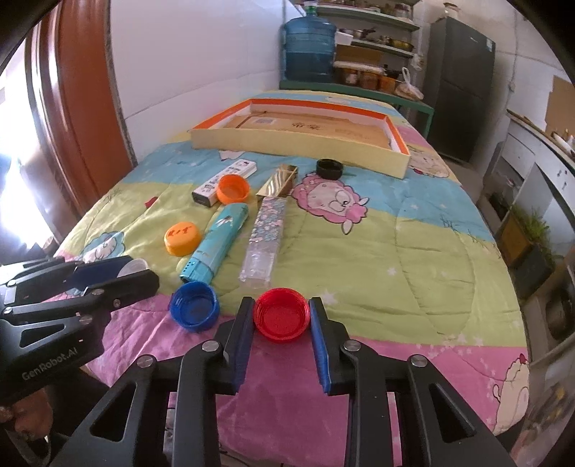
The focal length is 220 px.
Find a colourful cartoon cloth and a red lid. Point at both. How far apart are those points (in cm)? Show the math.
Colourful cartoon cloth: pixel (402, 261), depth ≈ 15.5 cm
Red lid: pixel (280, 311), depth ≈ 11.8 cm
Offset across the image ≈ 9.7 cm
Depth offset = 15.5 - 11.8 = 3.7 cm
Total distance = sqrt(offset across the image^2 + depth offset^2) = sqrt(9.7^2 + 3.7^2) = 10.4 cm
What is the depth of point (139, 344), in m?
0.110
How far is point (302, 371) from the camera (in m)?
0.105
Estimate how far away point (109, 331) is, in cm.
11.2
